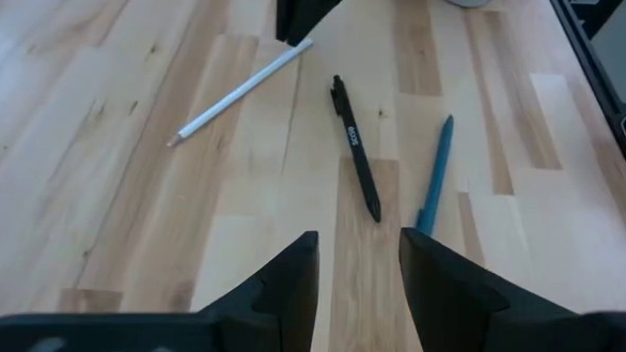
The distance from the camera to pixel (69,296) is 22 centimetres.
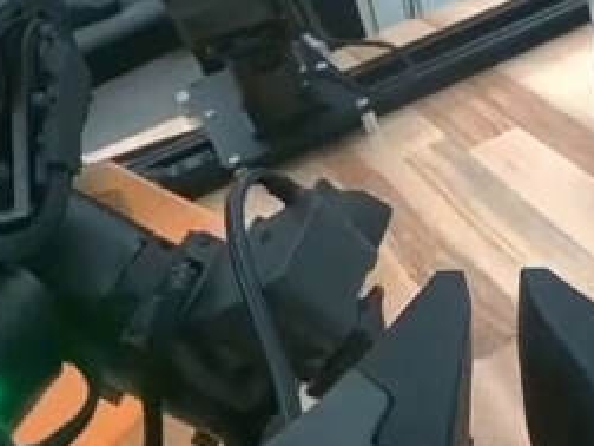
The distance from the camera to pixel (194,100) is 71 centimetres.
